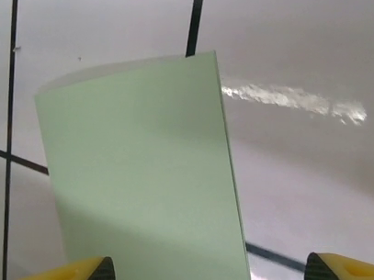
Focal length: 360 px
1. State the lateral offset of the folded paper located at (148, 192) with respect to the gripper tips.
1.0 inches to the left
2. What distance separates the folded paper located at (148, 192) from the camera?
6.0 inches
